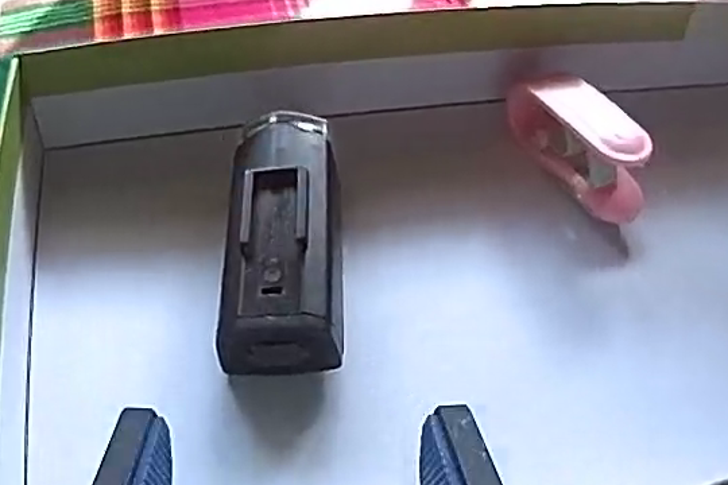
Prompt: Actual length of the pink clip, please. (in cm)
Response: 4

